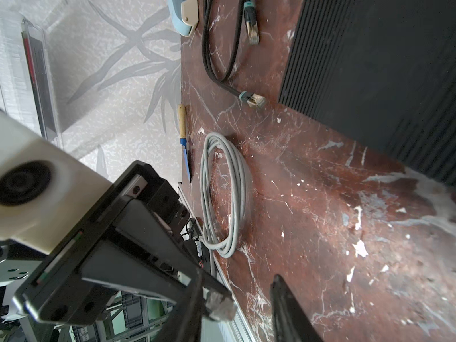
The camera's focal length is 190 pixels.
### What lateral offset do the fingertips have to make up to be aligned with the plug located at (220, 305), in cm?
0.6 cm left.

### Need the vertical delta between the gripper's pointing axis and the plug located at (220, 305) in tool coordinates. Answer in cm.
1.5 cm down.

